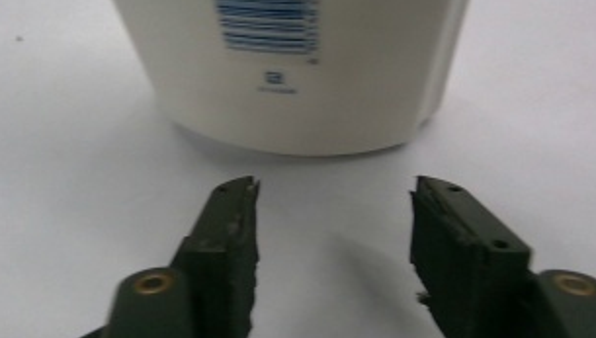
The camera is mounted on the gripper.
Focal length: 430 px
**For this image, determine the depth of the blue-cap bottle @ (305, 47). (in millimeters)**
100 mm

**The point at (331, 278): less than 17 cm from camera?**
yes

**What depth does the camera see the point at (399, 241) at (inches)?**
5.1 in

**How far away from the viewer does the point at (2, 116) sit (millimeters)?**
162 mm

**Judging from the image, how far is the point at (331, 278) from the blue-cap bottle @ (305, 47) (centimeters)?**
6.7 cm

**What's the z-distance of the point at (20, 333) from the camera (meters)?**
0.121 m

